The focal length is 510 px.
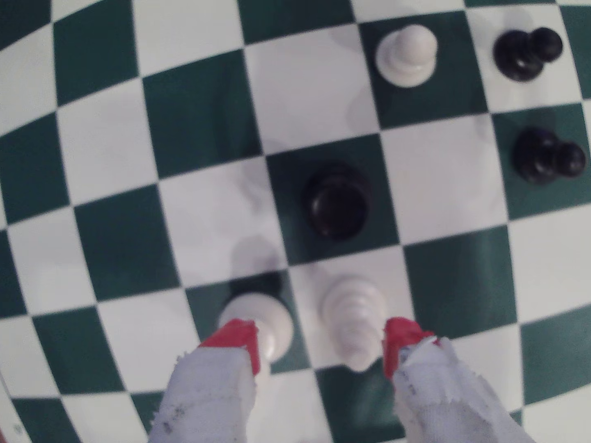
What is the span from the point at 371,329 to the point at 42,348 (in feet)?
0.447

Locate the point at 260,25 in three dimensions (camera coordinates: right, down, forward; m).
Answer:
(-0.012, -0.064, 0.154)

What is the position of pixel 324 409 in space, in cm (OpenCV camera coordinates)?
(0.9, 6.7, 17.1)

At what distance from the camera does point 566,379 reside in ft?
0.530

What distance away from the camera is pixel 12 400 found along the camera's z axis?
18.5 cm

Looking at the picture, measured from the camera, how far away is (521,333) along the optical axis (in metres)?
0.161

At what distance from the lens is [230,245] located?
0.165 meters

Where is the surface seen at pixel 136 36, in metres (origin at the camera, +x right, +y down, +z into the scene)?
(-0.057, -0.065, 0.158)

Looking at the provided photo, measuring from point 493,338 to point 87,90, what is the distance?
0.169 meters

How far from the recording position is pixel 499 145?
15.3cm

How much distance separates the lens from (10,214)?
0.562 feet

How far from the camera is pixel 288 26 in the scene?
0.503 feet

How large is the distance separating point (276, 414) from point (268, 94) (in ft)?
0.367

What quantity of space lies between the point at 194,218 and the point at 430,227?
3.02 inches

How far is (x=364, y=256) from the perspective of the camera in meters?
0.162

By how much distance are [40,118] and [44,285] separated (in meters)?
0.065

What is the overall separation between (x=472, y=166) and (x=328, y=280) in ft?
0.195

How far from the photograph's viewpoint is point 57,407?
0.598 ft
